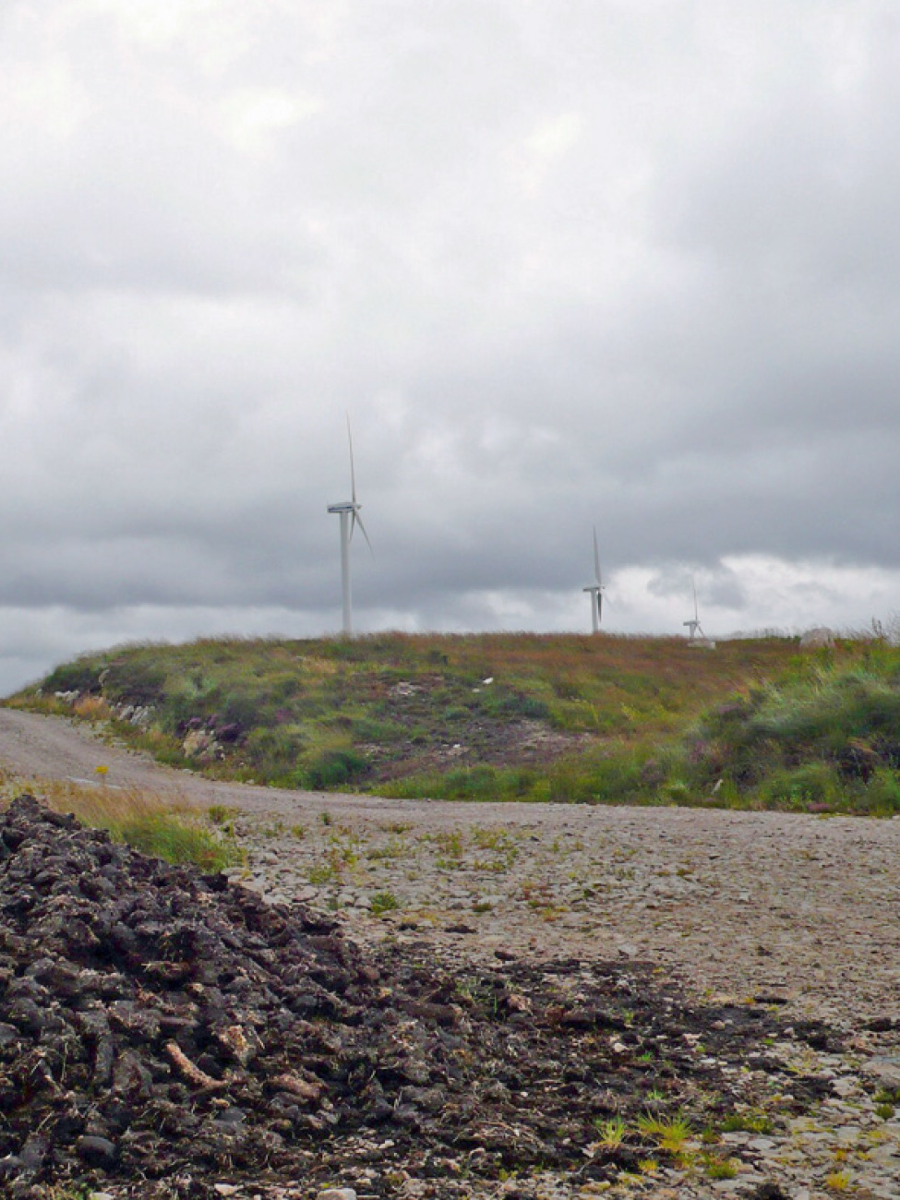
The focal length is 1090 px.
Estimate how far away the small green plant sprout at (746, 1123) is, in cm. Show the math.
Edge pixels: (719, 1122), (773, 1124)
Physical span ≈ 29.8 cm
Apparent span = √((773 - 719)² + (1124 - 1122)²) = 54 px
Distance = focal length × physical span / apparent span = 1090 × 29.8 / 54 = 601.5 cm
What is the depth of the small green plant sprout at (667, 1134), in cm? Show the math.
Edge pixels: (639, 1131), (692, 1131)
Physical span ≈ 28.7 cm
Apparent span = 692 - 639 = 53 px
Distance = focal length × physical span / apparent span = 1090 × 28.7 / 53 = 590.2 cm
